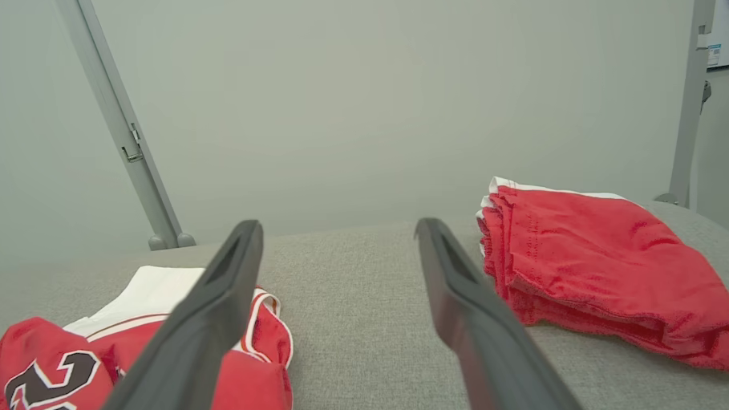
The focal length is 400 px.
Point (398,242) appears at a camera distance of 17 in.
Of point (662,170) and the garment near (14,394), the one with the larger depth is point (662,170).
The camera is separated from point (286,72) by 26 in.
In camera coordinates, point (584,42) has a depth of 23 in.
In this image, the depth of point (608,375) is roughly 10 in.
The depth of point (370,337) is 12 in.
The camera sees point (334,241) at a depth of 18 in.
